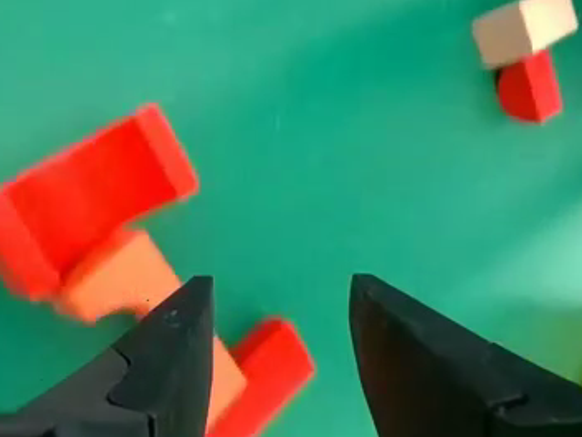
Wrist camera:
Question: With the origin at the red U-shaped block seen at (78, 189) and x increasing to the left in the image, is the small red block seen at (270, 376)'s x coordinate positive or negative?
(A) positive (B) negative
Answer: (B)

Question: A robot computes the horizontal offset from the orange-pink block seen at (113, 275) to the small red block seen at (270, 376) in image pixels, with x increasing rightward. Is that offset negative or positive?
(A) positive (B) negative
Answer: (A)

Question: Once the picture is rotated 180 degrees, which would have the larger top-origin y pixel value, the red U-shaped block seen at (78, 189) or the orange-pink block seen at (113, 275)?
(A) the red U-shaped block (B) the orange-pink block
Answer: (A)

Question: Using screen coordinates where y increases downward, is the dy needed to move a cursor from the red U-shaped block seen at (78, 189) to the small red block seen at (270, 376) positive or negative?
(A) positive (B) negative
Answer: (A)

